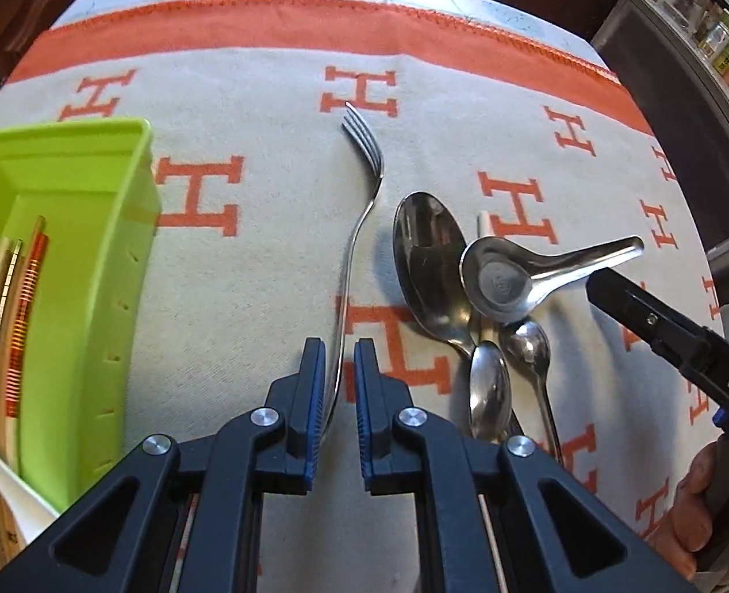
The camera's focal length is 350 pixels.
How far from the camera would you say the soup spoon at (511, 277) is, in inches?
6.2
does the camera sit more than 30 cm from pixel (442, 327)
no
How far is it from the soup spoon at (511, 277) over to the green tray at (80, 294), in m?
0.199
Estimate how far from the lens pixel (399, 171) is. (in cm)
17.5
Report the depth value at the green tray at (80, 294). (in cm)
12.0
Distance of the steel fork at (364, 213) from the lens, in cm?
16.2
